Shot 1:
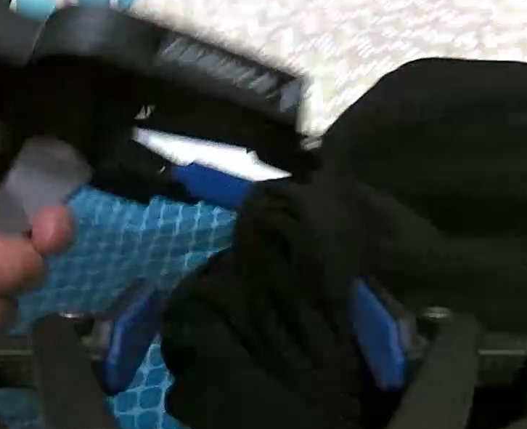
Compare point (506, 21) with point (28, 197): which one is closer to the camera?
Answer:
point (28, 197)
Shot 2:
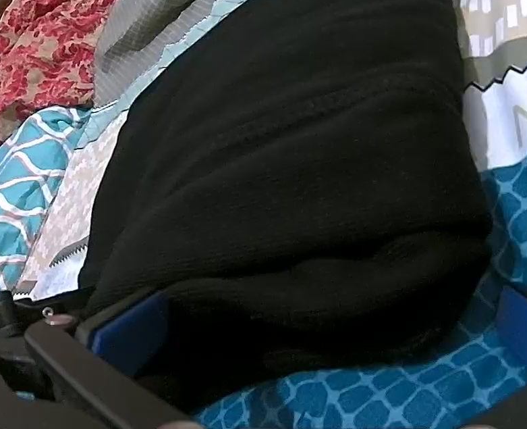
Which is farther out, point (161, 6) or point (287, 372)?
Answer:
point (161, 6)
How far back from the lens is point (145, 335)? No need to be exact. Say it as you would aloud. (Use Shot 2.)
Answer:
twelve centimetres
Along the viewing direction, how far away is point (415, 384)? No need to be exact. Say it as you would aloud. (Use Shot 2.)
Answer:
twelve centimetres
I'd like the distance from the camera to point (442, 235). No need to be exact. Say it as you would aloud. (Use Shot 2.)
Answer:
twelve centimetres
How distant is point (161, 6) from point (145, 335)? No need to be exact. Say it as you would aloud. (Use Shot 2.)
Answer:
seventy-five centimetres
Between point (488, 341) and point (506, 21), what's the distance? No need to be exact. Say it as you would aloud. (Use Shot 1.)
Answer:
thirty-eight centimetres
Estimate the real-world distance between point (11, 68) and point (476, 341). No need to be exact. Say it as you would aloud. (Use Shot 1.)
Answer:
thirteen centimetres
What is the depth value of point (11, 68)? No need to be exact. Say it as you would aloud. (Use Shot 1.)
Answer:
thirteen centimetres
